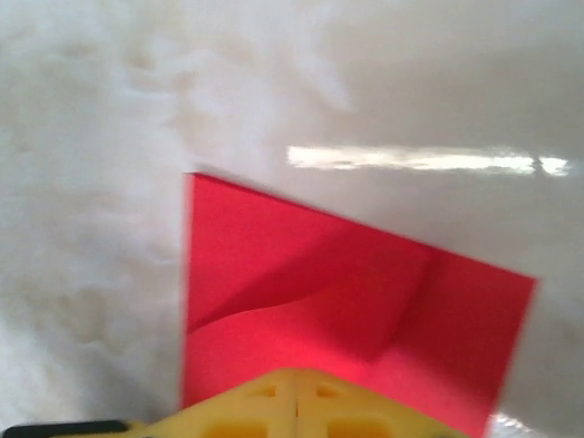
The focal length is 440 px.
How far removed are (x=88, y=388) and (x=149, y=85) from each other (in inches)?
5.42

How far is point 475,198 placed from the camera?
87mm

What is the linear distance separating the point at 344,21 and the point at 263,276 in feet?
0.222

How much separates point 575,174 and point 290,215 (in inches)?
2.49

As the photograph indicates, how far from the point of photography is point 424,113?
3.56 inches

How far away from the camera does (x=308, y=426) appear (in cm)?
6.6

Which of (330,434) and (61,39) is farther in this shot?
(61,39)

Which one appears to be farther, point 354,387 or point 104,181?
point 104,181

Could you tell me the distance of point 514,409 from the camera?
0.295 ft

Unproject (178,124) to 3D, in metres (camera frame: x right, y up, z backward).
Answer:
(-0.034, 0.028, -0.131)

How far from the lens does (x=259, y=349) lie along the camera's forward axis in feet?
0.419

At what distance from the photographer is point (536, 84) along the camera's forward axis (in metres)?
0.078

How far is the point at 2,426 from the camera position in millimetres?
263

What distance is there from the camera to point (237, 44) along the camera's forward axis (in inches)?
4.49

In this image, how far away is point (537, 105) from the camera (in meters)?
0.079

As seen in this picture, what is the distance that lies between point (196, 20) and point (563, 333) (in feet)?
0.379

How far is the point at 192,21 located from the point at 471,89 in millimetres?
78

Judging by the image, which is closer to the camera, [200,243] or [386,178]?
[386,178]

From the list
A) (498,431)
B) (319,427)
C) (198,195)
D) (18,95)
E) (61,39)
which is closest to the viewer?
(319,427)

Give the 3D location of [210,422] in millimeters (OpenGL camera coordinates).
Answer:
(-13, -32, -69)

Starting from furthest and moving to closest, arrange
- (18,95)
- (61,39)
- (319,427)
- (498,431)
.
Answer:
1. (18,95)
2. (61,39)
3. (498,431)
4. (319,427)

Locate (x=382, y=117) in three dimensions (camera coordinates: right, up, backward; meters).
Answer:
(0.020, 0.022, -0.096)
